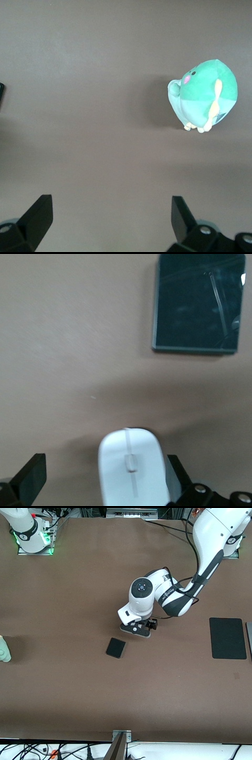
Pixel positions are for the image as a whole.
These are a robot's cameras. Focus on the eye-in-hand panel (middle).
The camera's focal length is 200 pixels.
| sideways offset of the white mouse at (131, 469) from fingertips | Right 0.022 m. |
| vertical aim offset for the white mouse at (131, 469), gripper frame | Down 0.018 m. |
